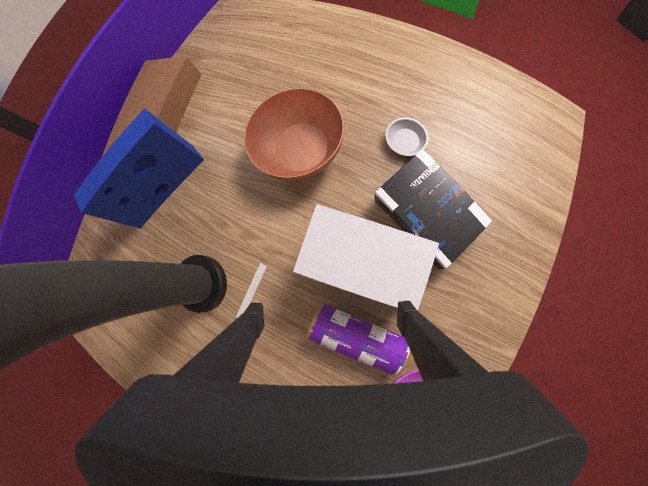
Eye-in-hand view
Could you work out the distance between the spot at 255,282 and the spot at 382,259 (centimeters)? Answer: 21.5
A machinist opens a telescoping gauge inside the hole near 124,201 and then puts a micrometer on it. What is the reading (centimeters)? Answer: 1.9
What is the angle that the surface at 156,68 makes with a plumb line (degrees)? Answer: 90
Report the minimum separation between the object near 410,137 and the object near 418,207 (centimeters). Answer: 0.5
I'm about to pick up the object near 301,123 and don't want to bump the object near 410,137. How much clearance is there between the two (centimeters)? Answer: 6.7
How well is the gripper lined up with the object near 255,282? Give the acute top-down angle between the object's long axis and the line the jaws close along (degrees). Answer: 64
